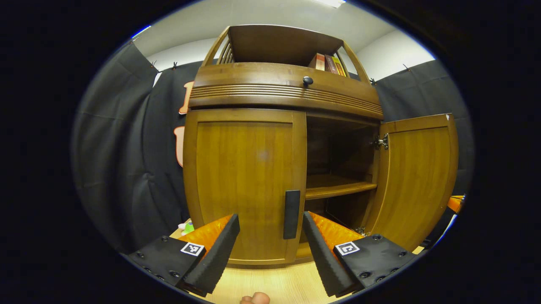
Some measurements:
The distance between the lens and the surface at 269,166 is 28.8 centimeters.
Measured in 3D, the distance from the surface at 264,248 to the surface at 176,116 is 94.8 centimeters.
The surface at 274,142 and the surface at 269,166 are 6.1 centimeters apart.
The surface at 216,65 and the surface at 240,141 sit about 25.2 centimeters from each other.
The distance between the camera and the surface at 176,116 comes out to 72.1 centimeters.
